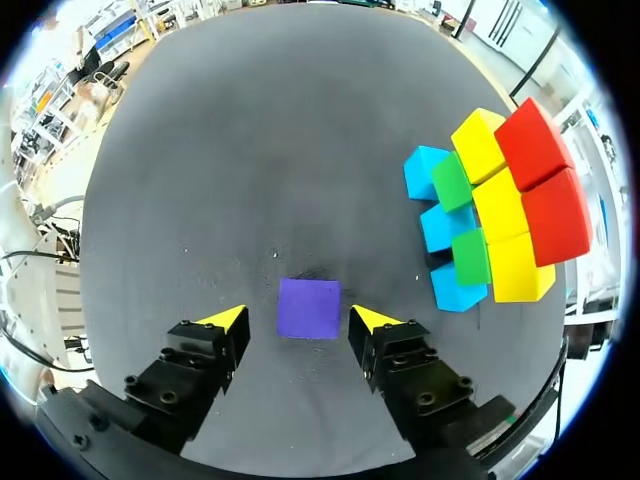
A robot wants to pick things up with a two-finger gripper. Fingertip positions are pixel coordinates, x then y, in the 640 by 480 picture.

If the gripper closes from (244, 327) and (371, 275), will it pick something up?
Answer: Yes

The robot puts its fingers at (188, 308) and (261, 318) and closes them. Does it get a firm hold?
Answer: No

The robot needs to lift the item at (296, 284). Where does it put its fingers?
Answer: [[264, 303], [350, 304]]

